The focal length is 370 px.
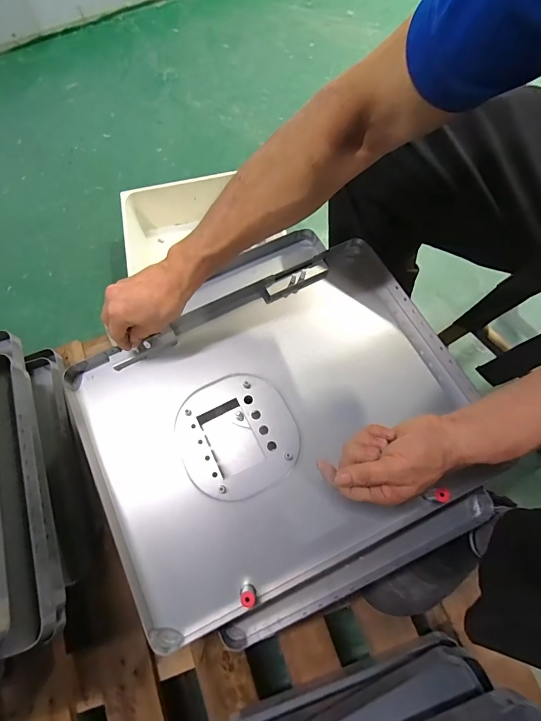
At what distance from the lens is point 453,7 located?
231 mm

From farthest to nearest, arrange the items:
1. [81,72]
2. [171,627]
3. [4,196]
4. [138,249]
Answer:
[81,72]
[4,196]
[138,249]
[171,627]

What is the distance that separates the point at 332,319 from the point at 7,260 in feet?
2.90

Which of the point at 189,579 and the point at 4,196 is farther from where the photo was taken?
the point at 4,196

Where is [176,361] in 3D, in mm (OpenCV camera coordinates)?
(-133, 2, 499)

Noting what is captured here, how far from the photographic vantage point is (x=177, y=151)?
3.381 ft

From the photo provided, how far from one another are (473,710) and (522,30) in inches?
22.46

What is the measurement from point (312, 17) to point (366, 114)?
125.4 cm

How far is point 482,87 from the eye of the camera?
0.26 m

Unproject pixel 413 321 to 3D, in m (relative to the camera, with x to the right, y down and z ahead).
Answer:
(0.188, -0.052, 0.521)

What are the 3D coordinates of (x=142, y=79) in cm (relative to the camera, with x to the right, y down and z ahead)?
(-40.0, -86.0, 110.6)

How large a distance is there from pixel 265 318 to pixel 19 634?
18.10 inches

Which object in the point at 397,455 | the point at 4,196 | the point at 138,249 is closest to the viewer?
the point at 397,455

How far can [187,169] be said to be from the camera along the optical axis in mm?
1015

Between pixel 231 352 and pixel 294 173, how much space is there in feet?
0.80

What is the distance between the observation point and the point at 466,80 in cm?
25.3

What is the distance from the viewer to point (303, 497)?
442mm

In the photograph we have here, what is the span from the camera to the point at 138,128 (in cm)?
104.9

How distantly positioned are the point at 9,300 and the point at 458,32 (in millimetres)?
995

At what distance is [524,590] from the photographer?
0.38 meters

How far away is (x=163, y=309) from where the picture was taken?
0.41 m

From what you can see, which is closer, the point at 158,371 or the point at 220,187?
the point at 158,371

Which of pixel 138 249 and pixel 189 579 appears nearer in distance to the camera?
pixel 189 579
